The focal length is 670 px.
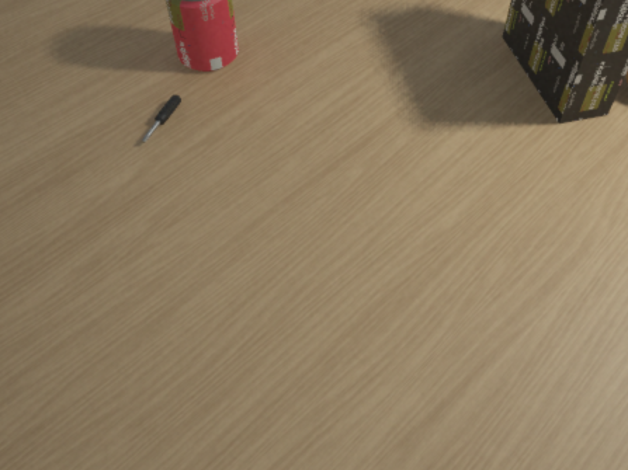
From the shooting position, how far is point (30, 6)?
93.4cm

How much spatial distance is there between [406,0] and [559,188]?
37.8 cm

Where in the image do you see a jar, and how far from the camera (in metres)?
(201, 13), 0.767 metres

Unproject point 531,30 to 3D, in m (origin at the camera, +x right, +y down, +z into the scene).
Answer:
(0.263, -0.247, 0.790)

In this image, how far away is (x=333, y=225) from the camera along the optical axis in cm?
69.0

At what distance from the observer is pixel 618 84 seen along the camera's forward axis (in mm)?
741

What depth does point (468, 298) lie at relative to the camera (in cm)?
63.4

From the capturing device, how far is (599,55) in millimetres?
697

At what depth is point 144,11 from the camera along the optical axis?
0.92m

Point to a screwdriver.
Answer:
(163, 114)

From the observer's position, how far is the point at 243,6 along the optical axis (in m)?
0.93

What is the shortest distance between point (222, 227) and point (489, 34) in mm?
459

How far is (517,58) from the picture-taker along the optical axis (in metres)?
0.84

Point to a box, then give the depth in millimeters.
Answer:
(580, 0), 677 millimeters

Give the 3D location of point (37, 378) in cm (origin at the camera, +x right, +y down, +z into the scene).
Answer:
(-24.2, 12.5, 59.6)
